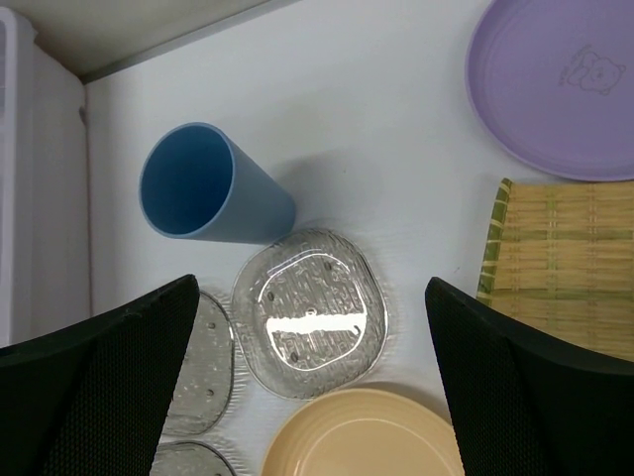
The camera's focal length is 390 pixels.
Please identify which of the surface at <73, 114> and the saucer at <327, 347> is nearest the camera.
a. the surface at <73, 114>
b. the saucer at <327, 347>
b
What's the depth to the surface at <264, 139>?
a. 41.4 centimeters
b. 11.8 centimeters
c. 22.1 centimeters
a
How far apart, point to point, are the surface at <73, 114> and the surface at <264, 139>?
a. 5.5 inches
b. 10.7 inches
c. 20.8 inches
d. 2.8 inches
b
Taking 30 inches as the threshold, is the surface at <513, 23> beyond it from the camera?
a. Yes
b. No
b
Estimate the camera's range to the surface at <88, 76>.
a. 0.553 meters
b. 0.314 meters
a
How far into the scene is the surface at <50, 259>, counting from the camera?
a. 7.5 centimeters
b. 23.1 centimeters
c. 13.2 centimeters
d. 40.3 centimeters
d
